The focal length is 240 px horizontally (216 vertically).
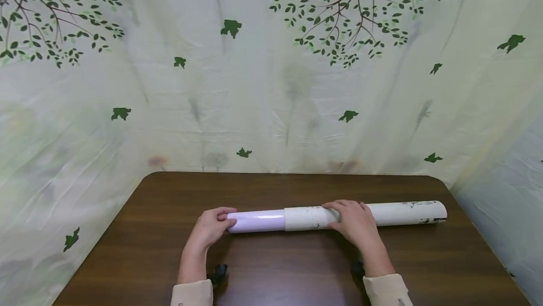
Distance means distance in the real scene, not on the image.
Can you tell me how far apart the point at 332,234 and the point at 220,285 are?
30.2 cm

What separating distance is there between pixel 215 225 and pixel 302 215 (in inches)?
8.39

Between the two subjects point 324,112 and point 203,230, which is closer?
point 203,230

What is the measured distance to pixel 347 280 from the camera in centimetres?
53.6

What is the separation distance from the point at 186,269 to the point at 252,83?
46.8cm

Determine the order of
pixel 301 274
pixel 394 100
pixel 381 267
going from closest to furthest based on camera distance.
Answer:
pixel 381 267
pixel 301 274
pixel 394 100

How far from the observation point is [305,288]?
0.522 m

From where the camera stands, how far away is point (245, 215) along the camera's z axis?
0.616 meters

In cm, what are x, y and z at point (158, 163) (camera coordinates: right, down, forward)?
(-37.8, 3.8, 83.4)

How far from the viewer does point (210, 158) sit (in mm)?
795

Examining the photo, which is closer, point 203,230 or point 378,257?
point 378,257

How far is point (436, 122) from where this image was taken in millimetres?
640

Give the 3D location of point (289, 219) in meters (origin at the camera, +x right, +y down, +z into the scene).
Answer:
(0.045, 0.187, 0.604)

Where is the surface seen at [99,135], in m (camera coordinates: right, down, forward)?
(-0.431, -0.049, 0.632)

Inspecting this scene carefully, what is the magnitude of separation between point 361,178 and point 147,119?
0.692m

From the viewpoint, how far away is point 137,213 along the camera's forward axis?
2.285 ft

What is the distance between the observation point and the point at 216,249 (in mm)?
602

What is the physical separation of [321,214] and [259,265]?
0.659 ft

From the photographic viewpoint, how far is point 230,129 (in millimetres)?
706

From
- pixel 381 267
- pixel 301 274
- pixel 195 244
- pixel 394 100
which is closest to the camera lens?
pixel 381 267

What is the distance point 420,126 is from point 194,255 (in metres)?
0.674

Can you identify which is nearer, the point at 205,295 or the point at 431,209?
the point at 205,295

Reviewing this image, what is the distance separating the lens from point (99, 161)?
0.630 meters
